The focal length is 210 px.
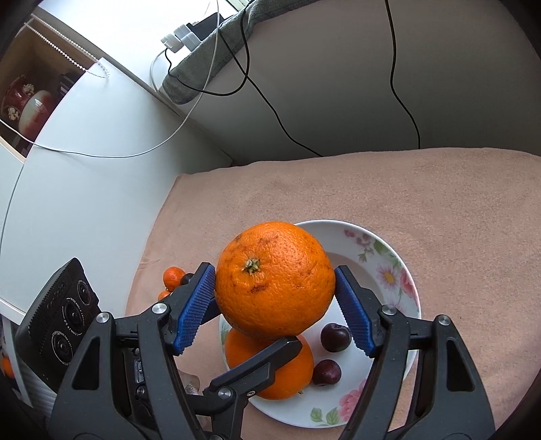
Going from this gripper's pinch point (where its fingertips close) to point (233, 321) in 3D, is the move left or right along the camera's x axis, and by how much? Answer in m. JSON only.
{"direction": "left", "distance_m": 0.021}

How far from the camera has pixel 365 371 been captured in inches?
4.26

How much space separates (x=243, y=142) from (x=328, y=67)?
0.995 ft

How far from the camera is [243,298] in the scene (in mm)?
91

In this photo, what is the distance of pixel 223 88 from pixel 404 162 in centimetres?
33.6

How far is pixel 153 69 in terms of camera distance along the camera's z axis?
369 millimetres

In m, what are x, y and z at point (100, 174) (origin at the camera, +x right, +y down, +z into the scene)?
(-0.371, -0.084, 0.331)

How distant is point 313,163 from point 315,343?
19.8cm

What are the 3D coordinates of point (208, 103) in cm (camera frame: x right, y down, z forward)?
(-13.8, -24.0, 39.4)

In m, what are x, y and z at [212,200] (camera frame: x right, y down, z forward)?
(-0.100, -0.023, 0.342)

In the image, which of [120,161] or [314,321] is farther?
[120,161]

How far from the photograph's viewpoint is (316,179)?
9.15 inches

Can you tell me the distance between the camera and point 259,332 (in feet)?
0.30

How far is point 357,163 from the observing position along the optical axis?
209 millimetres

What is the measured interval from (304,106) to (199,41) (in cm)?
24.9

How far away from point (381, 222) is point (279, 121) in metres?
0.29

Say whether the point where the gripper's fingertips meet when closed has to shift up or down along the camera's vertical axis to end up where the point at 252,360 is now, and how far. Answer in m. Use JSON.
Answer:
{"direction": "down", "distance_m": 0.035}

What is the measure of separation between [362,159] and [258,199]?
0.14 meters

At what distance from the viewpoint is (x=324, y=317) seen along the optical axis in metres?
0.16

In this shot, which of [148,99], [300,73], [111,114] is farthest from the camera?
[148,99]

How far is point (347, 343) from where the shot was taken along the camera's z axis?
0.412 ft

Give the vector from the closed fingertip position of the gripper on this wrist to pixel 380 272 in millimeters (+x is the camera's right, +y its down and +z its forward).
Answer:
(77, 6, 2)

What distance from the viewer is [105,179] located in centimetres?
34.2

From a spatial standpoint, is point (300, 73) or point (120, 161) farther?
point (120, 161)

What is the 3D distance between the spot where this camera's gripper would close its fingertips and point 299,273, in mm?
39

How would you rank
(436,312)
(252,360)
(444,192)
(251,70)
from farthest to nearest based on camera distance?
(251,70) → (444,192) → (436,312) → (252,360)

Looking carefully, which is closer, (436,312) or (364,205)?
(436,312)
